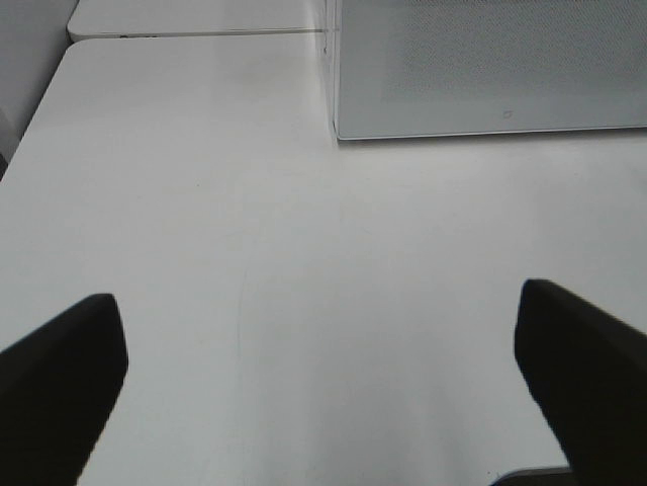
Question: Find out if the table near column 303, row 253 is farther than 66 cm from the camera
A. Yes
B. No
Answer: B

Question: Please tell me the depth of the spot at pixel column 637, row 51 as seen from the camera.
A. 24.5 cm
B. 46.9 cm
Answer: B

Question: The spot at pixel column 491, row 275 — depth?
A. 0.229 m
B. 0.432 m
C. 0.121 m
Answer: B

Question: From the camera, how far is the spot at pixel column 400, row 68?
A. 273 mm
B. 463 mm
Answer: B

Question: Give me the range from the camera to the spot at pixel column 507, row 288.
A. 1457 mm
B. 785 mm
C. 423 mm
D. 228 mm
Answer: C

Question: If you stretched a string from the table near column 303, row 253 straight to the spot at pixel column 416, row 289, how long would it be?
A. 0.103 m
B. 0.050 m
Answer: A

